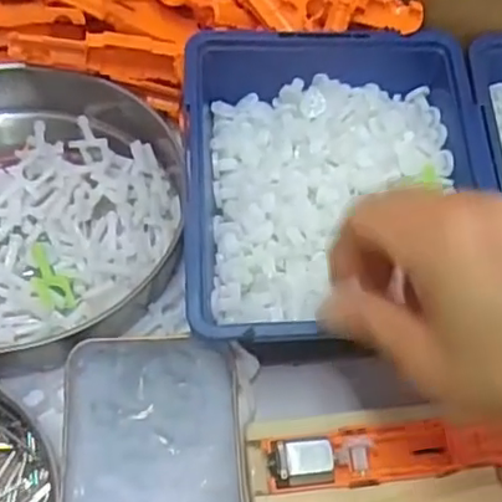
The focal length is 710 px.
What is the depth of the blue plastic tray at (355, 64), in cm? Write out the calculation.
Edge pixels: (187, 185), (497, 185)
Actual size ~ 15.8 cm
Size in the image = 497 - 187 = 310 px
Depth = focal length * actual size / size in the image = 710 * 15.8 / 310 = 36.2 cm
